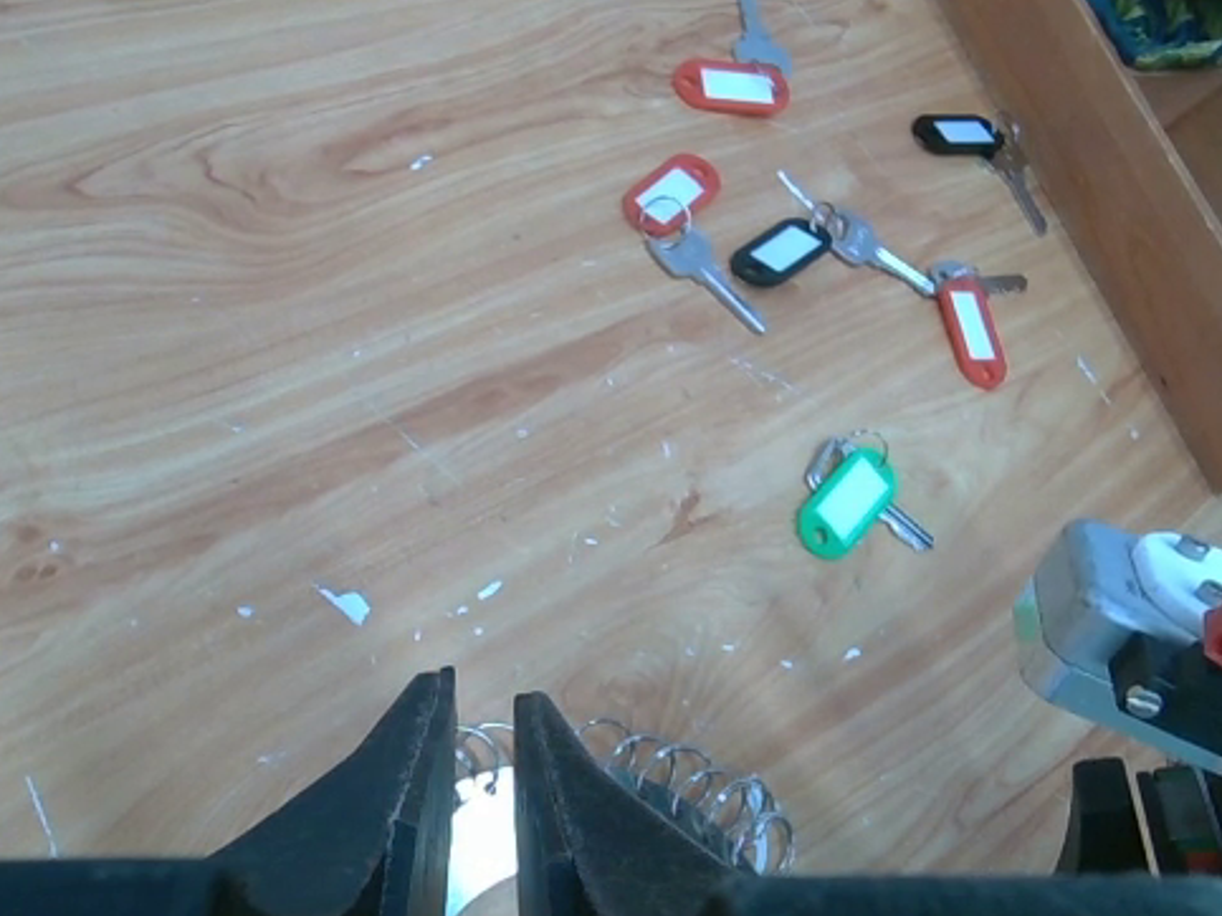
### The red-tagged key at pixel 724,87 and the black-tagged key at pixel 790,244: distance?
Somewhere around 2.9 in.

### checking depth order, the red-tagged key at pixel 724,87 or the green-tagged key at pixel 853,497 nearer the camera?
The green-tagged key is nearer the lens.

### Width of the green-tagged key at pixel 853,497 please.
Around 0.9 in, I'd say.

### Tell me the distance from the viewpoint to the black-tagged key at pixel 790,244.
14.5 in.

